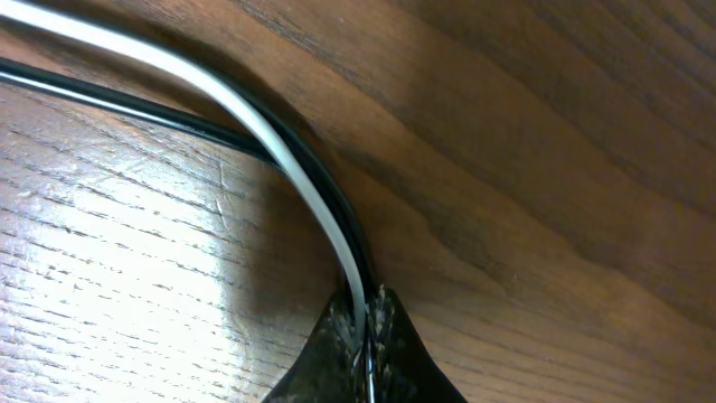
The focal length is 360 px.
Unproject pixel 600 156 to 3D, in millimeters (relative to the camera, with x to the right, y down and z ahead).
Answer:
(67, -12, 99)

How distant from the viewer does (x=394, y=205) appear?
0.09 metres

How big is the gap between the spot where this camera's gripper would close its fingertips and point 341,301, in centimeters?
0.9

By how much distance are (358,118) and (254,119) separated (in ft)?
0.08

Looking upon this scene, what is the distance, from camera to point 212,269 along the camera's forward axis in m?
0.09

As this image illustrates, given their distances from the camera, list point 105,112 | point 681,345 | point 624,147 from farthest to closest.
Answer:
1. point 681,345
2. point 624,147
3. point 105,112

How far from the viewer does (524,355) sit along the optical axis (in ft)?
0.37

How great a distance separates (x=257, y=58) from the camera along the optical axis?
3.11 inches

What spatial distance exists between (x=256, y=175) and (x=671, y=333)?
0.14m

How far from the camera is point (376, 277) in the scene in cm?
9.7

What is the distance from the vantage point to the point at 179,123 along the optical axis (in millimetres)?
79

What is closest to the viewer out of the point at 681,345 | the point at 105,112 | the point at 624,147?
the point at 105,112

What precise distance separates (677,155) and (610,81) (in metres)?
0.03

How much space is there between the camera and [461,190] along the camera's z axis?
95 mm

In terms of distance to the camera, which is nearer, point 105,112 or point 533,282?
point 105,112

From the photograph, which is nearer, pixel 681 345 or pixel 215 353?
pixel 215 353

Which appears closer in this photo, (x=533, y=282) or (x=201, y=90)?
(x=201, y=90)

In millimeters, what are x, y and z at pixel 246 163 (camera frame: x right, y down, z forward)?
(-25, -8, 84)

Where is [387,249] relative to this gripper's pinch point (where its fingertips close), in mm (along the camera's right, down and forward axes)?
(9, -22, 1)

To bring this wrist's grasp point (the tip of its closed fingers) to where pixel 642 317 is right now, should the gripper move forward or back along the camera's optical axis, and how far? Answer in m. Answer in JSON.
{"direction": "forward", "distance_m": 0.022}

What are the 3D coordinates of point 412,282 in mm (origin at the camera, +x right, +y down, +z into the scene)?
(16, 23, 99)

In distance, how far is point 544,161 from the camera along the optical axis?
97 mm

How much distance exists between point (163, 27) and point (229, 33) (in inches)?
0.52

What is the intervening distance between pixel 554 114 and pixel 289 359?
9.6 cm

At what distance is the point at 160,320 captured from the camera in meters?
0.09

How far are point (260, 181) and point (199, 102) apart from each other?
0.02 m

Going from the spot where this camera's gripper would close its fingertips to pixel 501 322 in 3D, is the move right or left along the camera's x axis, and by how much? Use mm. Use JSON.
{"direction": "right", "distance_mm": 44}
